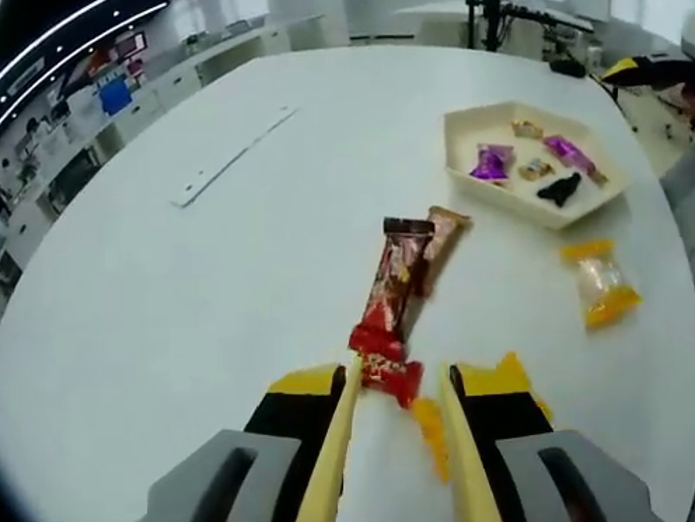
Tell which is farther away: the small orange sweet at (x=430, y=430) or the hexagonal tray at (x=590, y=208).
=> The hexagonal tray.
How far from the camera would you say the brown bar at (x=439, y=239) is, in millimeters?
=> Around 216 mm.
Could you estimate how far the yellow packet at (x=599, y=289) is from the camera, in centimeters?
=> Around 15.1 cm.
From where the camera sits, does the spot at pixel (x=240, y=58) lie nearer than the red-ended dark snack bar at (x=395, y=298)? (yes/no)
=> No.
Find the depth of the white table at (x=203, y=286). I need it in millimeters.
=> Around 252 mm.
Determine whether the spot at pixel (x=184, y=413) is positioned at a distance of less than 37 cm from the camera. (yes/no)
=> Yes.
